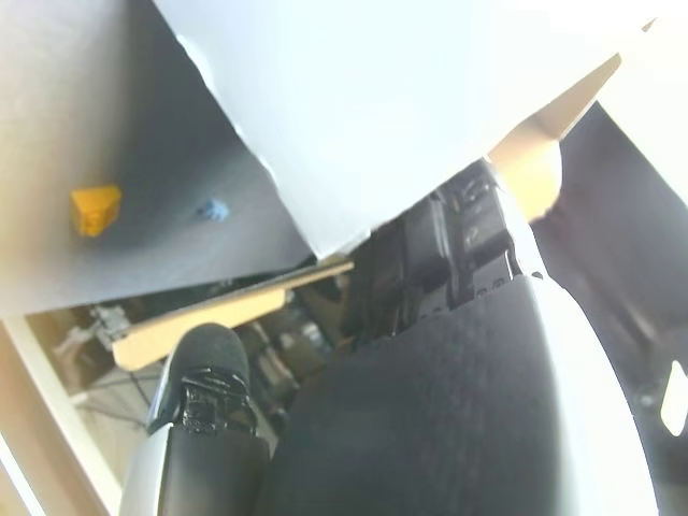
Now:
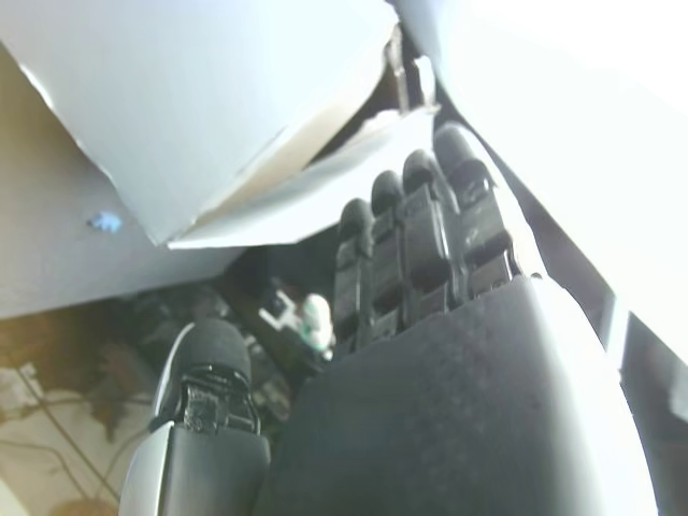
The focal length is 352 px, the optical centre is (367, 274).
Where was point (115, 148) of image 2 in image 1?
[286, 139]
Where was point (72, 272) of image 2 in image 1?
[178, 258]
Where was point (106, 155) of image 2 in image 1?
[274, 146]
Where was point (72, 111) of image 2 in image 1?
[236, 92]
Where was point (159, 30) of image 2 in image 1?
out of view
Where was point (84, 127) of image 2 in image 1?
[249, 111]
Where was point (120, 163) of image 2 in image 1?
[291, 157]
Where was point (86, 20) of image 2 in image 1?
out of view
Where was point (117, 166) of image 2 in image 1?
[287, 160]
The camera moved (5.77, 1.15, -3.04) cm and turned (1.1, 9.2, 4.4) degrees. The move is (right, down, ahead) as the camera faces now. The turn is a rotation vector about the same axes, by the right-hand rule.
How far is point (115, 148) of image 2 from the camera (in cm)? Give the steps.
Same point in image 1: (286, 139)
Lens distortion: small
With the camera's turn undone = (286, 139) rotated by (-1.1, -9.2, -4.4) degrees = (214, 149)
Shift in x = 214 - 115 = 99 px
Pixels from centre = 214 - 367 = -153 px
Depth = (focal length × move right - pixels from centre × move ahead) / shift = (352 × 5.77 - (-153) × (-3.04)) / 99 = (2031.04 - 465.12) / 99 = 1565.92 / 99 = 15.8 cm
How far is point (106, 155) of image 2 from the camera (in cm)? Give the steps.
Same point in image 1: (274, 146)
Lens distortion: small
With the camera's turn undone = (274, 146) rotated by (-1.1, -9.2, -4.4) degrees = (201, 156)
Shift in x = 201 - 106 = 95 px
Pixels from centre = 201 - 367 = -166 px
Depth = (focal length × move right - pixels from centre × move ahead) / shift = (352 × 5.77 - (-166) × (-3.04)) / 95 = (2031.04 - 504.64) / 95 = 1526.4 / 95 = 16.1 cm
